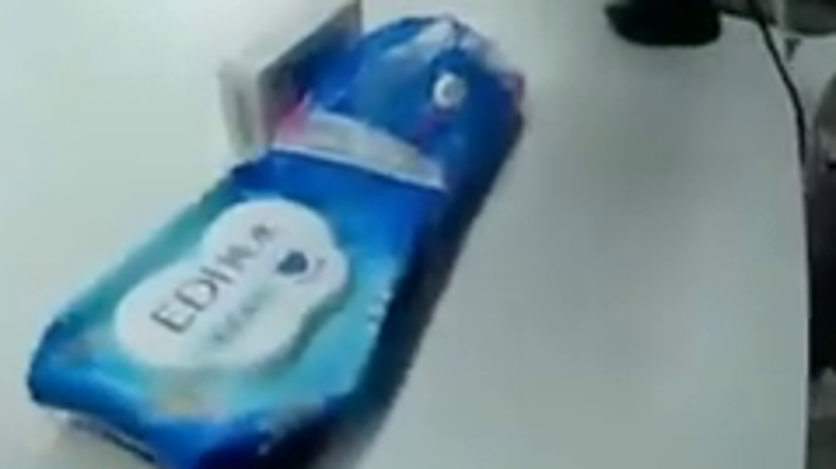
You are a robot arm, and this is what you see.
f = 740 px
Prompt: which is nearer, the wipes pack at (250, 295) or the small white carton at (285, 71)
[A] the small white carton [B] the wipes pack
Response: B

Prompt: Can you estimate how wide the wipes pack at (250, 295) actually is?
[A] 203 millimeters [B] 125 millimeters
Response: B

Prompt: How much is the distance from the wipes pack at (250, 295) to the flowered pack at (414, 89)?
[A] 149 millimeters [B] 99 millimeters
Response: A

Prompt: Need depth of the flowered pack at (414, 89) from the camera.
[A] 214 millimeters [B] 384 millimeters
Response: B

